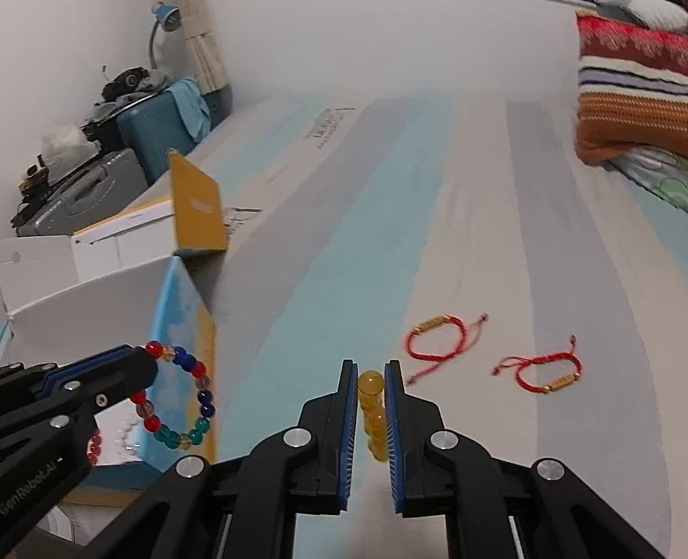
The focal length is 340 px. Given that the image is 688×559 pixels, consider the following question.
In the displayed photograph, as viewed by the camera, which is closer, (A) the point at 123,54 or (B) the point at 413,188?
(B) the point at 413,188

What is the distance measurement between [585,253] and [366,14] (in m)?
1.029

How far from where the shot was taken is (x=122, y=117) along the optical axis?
880mm

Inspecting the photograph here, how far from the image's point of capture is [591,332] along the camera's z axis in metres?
0.317

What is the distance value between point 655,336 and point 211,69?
1.473 m

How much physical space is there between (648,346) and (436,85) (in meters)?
1.035

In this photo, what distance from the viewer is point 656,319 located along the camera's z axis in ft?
0.991

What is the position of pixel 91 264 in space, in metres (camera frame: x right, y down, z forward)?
(-0.499, -0.033, 0.544)

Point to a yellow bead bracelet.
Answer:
(372, 410)

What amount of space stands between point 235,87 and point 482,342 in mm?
1372

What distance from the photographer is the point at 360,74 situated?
1063 mm

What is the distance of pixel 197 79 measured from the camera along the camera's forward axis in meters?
1.072

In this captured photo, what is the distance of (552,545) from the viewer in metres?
0.038

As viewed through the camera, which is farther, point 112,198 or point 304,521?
point 112,198

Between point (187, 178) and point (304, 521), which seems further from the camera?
point (187, 178)

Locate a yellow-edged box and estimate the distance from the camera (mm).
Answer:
(198, 209), 430 mm

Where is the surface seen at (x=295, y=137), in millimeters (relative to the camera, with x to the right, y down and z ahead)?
(-146, -413, 942)

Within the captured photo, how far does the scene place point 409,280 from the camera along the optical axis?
1.431 feet
